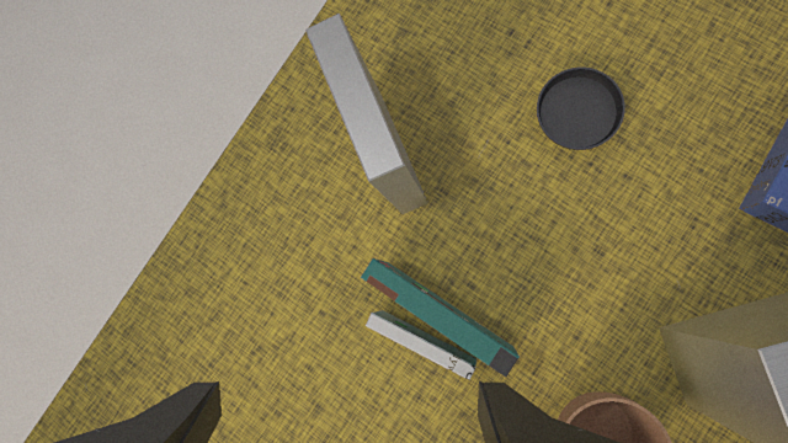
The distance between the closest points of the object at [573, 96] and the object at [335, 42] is 8.9 centimetres.
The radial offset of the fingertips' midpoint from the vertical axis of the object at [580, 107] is 18.2 centimetres.
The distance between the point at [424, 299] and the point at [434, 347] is 3.4 centimetres.
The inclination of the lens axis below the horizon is 79 degrees.
